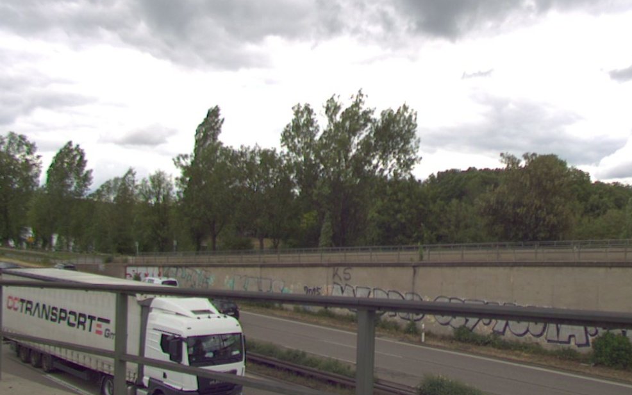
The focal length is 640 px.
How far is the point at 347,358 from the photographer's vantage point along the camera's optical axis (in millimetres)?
33410

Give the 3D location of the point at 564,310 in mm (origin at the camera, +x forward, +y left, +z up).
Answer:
(33993, -13653, -6014)

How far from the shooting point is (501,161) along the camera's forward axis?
47512 millimetres

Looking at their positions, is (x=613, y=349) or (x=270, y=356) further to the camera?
(x=613, y=349)

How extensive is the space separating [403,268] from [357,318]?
534cm

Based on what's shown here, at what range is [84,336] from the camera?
987 inches

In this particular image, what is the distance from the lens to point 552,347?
34.2m

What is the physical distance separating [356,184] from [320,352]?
92.5ft

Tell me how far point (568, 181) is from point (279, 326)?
22599 millimetres

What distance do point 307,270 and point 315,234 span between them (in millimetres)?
25281

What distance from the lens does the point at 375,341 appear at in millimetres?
39044

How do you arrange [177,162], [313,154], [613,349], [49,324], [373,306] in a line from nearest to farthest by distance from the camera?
1. [49,324]
2. [613,349]
3. [373,306]
4. [313,154]
5. [177,162]

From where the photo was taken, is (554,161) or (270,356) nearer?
(270,356)

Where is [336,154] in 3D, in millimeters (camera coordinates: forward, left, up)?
(63386, -2123, 4114)

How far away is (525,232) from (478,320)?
10072 millimetres

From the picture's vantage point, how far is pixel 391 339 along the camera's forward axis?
3978 centimetres

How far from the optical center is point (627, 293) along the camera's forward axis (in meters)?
31.6

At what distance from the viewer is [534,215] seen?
146ft

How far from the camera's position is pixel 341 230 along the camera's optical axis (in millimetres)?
69586

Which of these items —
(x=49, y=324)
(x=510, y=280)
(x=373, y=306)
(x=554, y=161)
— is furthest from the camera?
(x=554, y=161)

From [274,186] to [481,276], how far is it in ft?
106

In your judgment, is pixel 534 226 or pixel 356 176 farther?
pixel 356 176

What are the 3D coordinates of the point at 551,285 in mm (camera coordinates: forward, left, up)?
(34542, -13103, -4723)
